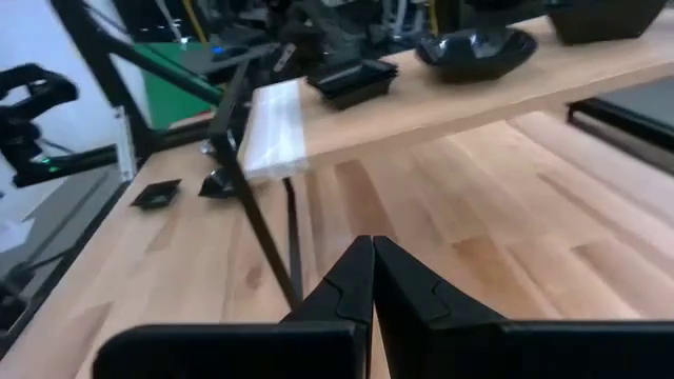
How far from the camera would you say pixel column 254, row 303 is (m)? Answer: It's 0.326 m away.
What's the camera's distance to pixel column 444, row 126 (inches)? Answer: Depth: 8.9 in.
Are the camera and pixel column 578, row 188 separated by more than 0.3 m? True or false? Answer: true
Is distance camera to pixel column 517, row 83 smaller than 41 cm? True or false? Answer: true
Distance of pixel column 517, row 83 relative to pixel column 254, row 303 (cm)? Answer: Around 29.1 cm.
